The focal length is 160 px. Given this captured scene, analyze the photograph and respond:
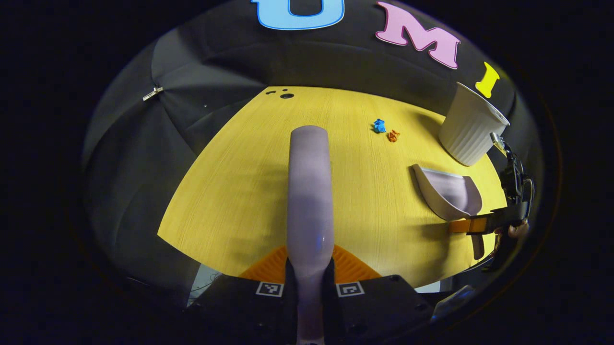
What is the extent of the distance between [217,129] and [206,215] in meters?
0.57

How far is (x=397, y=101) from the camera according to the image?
0.53m

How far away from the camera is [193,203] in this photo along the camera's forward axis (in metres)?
0.24

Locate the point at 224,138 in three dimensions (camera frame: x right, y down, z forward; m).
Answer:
(-0.223, -0.114, 0.364)

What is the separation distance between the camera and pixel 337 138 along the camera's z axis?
0.36 metres

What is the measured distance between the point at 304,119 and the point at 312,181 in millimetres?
347

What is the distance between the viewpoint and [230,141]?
0.35 meters

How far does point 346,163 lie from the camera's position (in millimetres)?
306

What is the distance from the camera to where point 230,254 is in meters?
0.19

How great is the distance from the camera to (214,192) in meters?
0.26

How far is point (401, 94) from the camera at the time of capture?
18.90 inches

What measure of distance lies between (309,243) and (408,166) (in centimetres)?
31.9

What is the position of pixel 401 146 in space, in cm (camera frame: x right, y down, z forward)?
(24.9, -8.6, 34.3)

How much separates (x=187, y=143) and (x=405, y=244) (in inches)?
31.41

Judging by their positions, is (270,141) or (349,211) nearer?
(349,211)

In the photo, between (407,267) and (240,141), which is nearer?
(407,267)

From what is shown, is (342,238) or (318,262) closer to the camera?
(318,262)

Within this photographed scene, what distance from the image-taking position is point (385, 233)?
0.21m

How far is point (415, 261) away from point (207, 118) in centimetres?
87.4

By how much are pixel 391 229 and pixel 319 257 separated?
0.600ft

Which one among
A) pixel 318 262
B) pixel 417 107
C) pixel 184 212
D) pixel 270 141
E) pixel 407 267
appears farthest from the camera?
pixel 417 107

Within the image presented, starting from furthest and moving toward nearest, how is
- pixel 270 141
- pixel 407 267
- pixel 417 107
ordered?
1. pixel 417 107
2. pixel 270 141
3. pixel 407 267

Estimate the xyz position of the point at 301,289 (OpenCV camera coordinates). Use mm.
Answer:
(-4, 96, 83)
